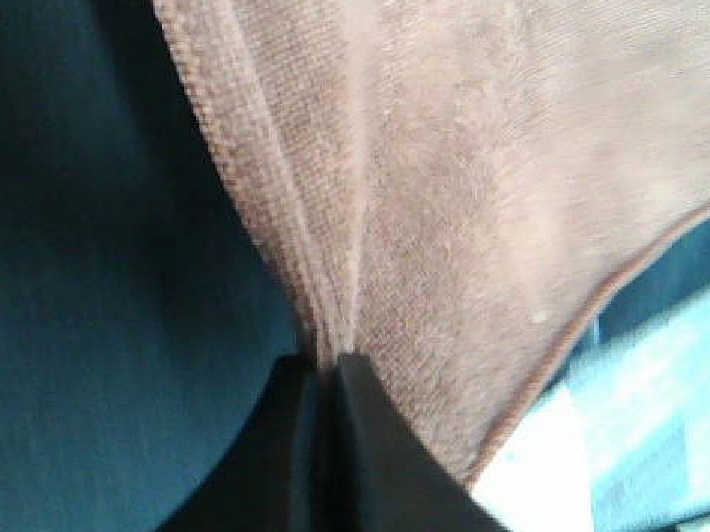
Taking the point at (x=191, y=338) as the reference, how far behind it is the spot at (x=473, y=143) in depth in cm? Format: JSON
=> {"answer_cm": 3.8}
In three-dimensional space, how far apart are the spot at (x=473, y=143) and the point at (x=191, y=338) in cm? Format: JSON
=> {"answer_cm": 9.3}
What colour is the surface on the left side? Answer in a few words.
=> Dark teal blue
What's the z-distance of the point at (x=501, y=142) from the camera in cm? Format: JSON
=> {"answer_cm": 21.1}
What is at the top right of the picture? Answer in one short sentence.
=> It is a piece of woven fabric with a hemmed edge.
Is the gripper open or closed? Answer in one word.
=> Closed
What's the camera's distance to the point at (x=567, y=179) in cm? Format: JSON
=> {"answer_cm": 23.2}
